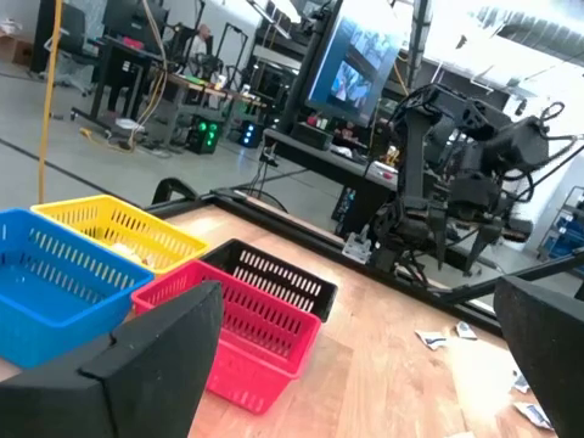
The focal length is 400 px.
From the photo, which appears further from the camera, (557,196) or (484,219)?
(557,196)

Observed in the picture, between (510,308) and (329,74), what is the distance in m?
1.185

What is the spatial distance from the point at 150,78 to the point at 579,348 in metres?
4.341

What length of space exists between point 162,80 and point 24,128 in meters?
1.245

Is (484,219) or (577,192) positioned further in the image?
(577,192)

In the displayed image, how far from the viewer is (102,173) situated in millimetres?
2928

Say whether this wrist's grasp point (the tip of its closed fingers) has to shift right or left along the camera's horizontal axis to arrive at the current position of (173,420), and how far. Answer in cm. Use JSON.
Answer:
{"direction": "left", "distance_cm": 4.2}

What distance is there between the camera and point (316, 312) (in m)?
0.502

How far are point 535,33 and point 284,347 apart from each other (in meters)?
4.416

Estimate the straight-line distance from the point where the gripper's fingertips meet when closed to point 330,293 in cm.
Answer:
40.2

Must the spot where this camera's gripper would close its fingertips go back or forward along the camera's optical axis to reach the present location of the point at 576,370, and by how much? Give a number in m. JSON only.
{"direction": "back", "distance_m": 0.036}

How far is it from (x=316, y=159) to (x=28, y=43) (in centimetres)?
517.3

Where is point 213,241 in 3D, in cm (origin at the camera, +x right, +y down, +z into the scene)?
(-12.3, 3.6, 63.6)

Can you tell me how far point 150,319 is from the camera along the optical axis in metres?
0.082

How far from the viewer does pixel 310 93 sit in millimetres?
1153

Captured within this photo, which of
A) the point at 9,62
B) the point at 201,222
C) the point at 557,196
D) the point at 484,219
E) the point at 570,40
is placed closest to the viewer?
the point at 484,219

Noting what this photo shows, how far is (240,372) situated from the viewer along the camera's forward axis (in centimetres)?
31.2

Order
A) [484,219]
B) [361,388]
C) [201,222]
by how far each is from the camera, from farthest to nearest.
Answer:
[201,222]
[484,219]
[361,388]

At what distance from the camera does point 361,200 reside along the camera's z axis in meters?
1.121

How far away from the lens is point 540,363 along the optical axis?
3.28 inches

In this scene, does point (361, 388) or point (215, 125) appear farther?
point (215, 125)

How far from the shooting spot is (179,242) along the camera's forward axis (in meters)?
0.481

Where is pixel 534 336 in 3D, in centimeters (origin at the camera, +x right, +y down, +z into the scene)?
(5.5, 2.7, 8.5)

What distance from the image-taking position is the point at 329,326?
51.4 cm

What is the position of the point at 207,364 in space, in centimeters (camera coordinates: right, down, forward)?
(-2.0, 3.5, 9.7)

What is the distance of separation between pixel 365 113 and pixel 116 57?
3128 millimetres

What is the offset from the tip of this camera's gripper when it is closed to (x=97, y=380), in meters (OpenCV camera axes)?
(-0.047, 0.004, -0.048)
